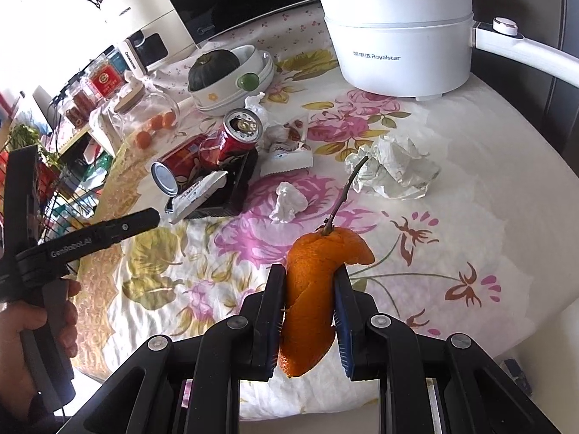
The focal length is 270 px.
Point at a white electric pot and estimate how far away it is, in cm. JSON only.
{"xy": [397, 44], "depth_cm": 25.9}
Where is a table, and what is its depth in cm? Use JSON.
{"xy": [500, 203], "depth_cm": 21.0}
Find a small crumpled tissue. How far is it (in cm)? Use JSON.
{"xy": [286, 202], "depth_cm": 26.3}
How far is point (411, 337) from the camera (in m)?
0.070
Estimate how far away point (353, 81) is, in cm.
36.1
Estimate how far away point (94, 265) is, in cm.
34.1
